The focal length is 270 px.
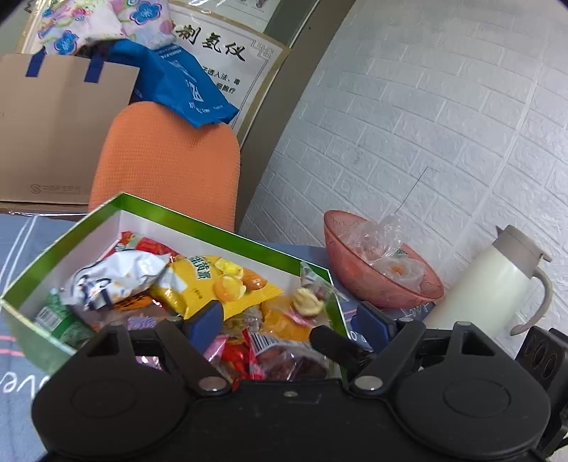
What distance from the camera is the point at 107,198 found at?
44.0 cm

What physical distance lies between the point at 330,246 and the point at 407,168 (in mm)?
317

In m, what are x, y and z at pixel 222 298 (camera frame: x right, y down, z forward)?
(-0.049, 0.038, 0.180)

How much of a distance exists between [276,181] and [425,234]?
0.59m

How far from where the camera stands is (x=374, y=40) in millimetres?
623

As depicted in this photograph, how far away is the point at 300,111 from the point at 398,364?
0.96 metres

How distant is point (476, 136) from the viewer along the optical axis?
424mm

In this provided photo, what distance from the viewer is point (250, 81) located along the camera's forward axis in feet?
2.55

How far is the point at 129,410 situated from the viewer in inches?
1.73

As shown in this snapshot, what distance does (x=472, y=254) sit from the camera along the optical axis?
434 mm

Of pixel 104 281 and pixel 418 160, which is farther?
pixel 418 160

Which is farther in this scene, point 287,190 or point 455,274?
point 287,190

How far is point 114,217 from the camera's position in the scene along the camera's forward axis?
25.4 centimetres

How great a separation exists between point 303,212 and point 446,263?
18.45 inches

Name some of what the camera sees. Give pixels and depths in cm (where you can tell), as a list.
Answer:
- cardboard bag [60, 132]
- white jug [490, 284]: 31.0 cm
- green box [226, 235]: 29.1 cm
- pink bowl [373, 284]: 36.0 cm

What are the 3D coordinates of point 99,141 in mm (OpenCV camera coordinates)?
(-457, -243, 471)

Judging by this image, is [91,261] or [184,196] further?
[184,196]

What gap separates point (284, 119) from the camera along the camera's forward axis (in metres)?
0.92
